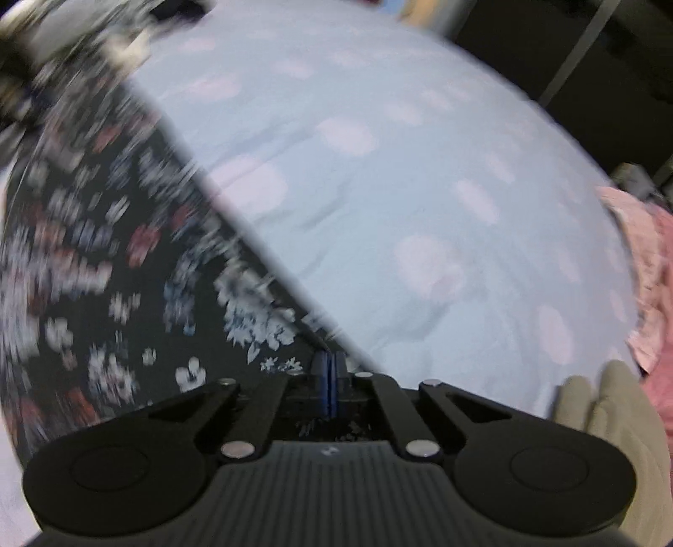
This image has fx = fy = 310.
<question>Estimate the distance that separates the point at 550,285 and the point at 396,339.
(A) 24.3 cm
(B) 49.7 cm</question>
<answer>A</answer>
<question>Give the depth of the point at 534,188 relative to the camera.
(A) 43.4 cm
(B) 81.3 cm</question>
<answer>A</answer>
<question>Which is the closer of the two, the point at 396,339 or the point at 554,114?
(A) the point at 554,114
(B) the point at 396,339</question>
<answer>B</answer>
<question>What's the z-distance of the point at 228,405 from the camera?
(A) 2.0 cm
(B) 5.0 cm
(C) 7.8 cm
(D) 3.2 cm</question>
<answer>C</answer>
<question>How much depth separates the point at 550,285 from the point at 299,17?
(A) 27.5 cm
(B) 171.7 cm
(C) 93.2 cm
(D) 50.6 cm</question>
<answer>A</answer>
